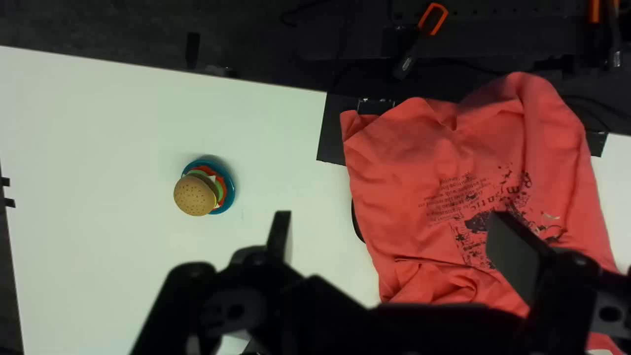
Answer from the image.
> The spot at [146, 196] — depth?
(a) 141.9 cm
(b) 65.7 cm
b
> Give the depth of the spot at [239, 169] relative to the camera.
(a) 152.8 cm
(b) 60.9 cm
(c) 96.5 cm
b
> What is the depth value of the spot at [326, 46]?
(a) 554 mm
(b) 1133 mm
a
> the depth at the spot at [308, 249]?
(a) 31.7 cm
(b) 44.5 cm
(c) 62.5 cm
c
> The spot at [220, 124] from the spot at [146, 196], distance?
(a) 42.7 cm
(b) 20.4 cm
b
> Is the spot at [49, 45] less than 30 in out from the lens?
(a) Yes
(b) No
b
